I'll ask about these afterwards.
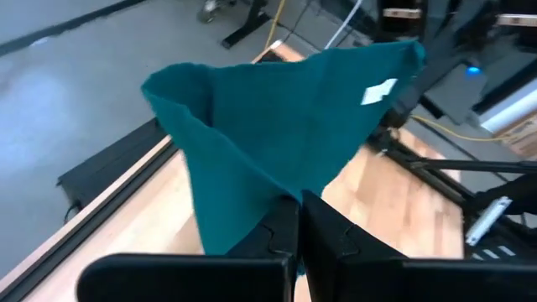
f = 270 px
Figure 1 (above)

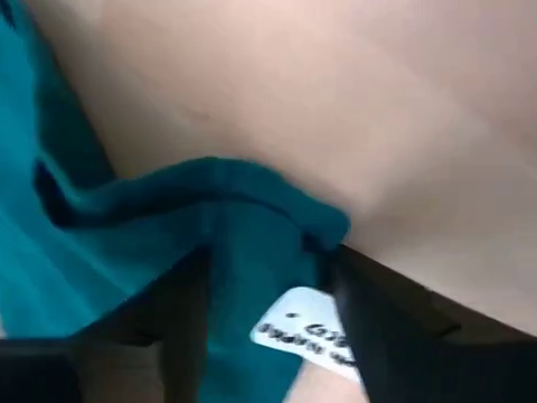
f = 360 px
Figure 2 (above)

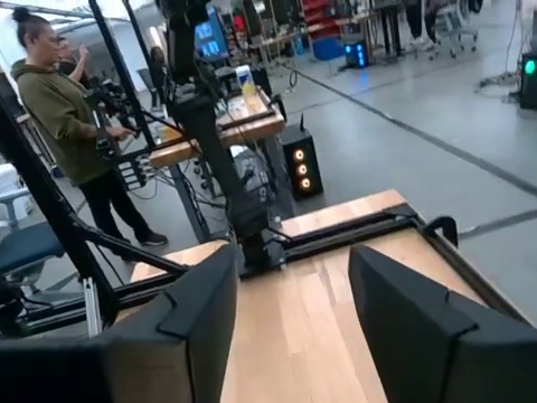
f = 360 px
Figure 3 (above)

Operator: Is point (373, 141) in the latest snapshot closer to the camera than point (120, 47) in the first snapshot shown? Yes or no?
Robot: No
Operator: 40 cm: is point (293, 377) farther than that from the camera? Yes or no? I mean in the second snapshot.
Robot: No
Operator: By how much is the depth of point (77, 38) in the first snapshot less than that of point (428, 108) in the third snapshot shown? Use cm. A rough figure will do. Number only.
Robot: 231
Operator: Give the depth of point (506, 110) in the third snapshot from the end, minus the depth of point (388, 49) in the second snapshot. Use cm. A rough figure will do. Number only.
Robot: 286
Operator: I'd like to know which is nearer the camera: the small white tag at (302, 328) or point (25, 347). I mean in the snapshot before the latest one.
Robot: point (25, 347)
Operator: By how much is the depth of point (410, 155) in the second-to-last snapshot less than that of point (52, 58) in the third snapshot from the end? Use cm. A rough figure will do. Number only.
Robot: 139
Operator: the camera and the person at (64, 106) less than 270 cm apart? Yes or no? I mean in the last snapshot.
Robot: Yes
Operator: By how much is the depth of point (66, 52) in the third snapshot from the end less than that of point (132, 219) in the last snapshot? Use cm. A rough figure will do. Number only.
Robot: 106
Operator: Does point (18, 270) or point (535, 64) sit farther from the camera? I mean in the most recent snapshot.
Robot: point (535, 64)
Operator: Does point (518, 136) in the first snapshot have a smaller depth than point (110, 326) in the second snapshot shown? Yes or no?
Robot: No
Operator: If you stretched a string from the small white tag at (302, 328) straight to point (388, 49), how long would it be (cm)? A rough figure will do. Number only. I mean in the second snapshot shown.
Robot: 10
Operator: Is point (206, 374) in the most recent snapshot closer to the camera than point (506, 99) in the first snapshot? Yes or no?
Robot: Yes
